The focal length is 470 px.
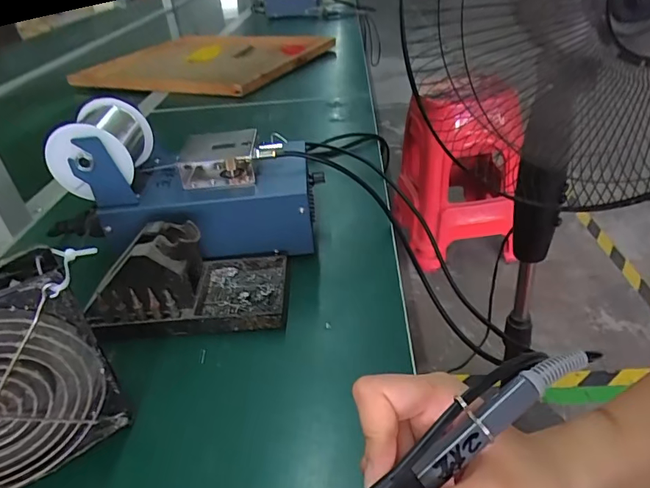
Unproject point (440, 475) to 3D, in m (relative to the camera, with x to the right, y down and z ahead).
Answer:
(0.047, 0.096, 0.194)

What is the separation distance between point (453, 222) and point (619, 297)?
55.1 cm

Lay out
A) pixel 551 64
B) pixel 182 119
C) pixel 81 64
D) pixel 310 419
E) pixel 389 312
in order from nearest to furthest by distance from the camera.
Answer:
pixel 310 419, pixel 389 312, pixel 551 64, pixel 182 119, pixel 81 64

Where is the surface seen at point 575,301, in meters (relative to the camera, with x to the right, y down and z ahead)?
(0.771, 0.178, 1.447)

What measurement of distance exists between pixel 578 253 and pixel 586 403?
1.882 feet

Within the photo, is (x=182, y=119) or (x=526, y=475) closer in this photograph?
(x=526, y=475)

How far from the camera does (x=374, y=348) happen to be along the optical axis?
34.3cm

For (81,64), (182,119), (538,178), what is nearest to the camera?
(538,178)

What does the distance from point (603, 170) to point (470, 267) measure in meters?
1.035

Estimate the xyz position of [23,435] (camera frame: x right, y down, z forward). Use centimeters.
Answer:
(-16.4, 10.4, 25.6)

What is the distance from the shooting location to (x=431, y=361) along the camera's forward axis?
51.03 inches

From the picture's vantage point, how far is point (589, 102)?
500 mm

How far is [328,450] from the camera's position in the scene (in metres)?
0.276

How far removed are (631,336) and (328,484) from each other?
136.0 centimetres

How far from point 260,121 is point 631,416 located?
65.4 cm

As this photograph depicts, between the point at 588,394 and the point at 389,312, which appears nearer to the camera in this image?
the point at 389,312

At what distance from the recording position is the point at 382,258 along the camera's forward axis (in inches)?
16.71

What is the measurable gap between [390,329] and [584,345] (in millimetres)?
1184

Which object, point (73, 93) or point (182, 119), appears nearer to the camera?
point (182, 119)

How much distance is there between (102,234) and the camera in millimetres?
411

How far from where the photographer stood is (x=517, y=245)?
2.313 feet

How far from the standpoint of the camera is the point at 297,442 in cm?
28.1

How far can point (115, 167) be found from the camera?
38.2cm
